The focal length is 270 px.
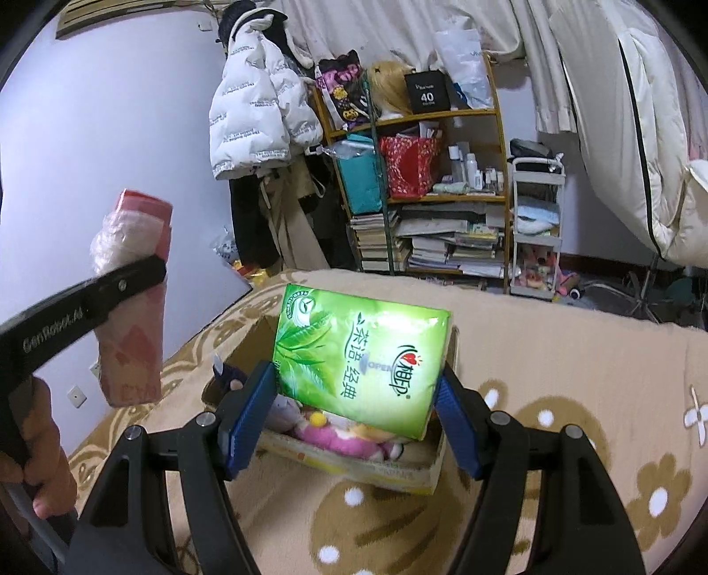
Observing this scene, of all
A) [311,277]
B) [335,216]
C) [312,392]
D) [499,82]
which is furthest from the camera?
[335,216]

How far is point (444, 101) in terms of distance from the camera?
764 millimetres

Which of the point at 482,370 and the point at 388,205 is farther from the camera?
the point at 388,205

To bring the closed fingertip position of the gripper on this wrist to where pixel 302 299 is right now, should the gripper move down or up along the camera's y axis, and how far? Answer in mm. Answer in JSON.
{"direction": "up", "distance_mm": 34}

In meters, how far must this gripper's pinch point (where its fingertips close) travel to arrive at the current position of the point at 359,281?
0.469

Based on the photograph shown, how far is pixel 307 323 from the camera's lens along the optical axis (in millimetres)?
114

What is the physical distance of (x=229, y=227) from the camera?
4.259ft

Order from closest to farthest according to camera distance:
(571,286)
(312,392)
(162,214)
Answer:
1. (312,392)
2. (162,214)
3. (571,286)

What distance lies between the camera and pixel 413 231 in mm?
1120

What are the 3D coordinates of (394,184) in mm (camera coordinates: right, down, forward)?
(163, -433, 1018)

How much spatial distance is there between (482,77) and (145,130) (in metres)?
1.416

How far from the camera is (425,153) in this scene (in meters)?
0.905

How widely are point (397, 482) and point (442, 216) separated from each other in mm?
1060

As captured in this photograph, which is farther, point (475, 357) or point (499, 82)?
point (499, 82)

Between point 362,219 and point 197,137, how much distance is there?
95.5 centimetres

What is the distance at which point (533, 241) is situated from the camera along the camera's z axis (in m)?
0.829

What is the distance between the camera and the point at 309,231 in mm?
1225

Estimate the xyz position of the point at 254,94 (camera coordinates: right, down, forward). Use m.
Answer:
(-0.356, -0.716, 0.745)

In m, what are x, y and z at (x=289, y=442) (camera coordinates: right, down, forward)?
(-0.054, 0.127, 0.204)

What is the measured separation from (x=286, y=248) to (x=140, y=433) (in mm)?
1266

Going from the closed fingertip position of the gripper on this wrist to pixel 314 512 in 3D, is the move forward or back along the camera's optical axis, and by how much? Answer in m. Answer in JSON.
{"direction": "forward", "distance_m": 0.094}

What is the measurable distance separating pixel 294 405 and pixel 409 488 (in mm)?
144

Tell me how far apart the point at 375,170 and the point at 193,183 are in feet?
2.889

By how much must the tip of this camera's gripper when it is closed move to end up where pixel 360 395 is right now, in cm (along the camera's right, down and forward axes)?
(0.2, 0.3, -2.8)

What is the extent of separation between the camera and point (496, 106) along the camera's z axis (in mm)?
656

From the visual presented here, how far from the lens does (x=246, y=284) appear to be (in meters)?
1.447
